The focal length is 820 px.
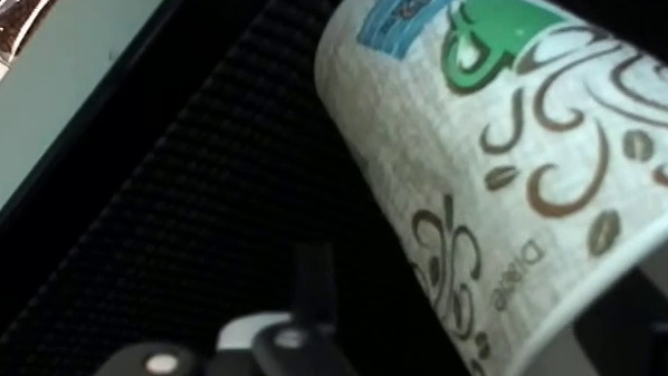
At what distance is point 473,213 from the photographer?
160mm

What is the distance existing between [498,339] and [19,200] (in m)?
0.134

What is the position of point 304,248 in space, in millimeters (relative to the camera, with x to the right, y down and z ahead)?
(-6, 12, 160)

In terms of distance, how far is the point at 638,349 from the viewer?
138 millimetres

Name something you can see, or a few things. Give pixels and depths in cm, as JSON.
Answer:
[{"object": "paper cup", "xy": [540, 125], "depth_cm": 15.5}]

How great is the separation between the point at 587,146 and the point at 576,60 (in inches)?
0.95

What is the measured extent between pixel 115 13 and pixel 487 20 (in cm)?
9.4

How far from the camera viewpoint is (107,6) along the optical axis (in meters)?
0.213

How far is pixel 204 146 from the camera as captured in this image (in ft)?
0.751

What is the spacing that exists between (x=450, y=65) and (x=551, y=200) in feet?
0.146

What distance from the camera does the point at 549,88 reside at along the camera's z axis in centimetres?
15.9

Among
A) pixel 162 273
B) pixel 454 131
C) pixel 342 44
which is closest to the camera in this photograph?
pixel 454 131

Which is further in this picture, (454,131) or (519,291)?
(454,131)

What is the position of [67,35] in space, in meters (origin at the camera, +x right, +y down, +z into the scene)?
(-0.073, -0.042, 0.222)

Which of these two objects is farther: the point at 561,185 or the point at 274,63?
the point at 274,63

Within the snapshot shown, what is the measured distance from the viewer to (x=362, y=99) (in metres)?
0.201

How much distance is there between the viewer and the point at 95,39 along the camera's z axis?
212 mm

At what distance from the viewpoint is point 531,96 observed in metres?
0.160
